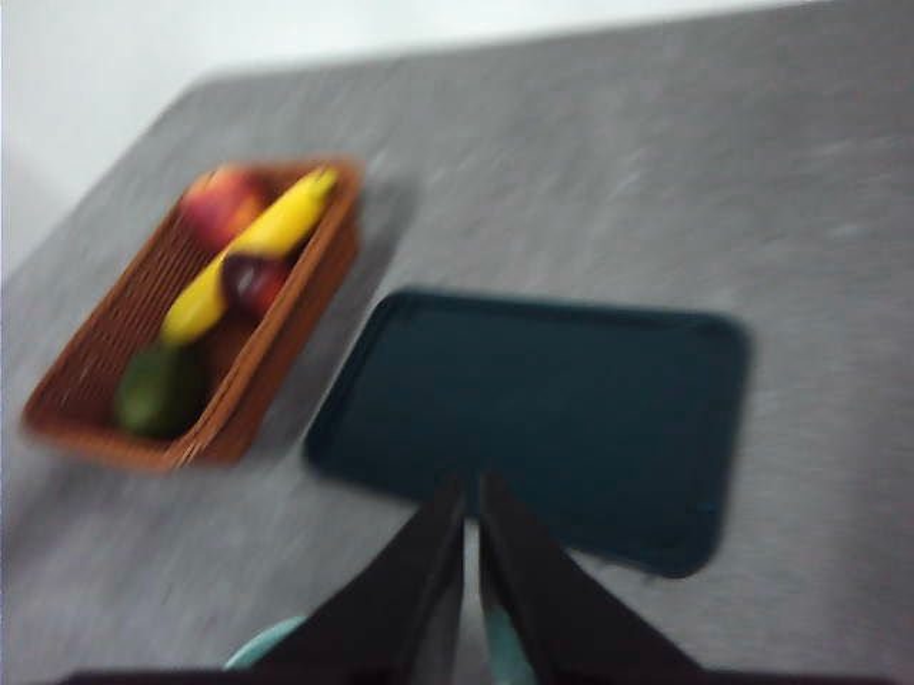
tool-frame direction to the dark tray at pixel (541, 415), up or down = down
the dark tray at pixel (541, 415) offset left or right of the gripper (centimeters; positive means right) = 4.5
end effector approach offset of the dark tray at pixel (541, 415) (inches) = 9.8
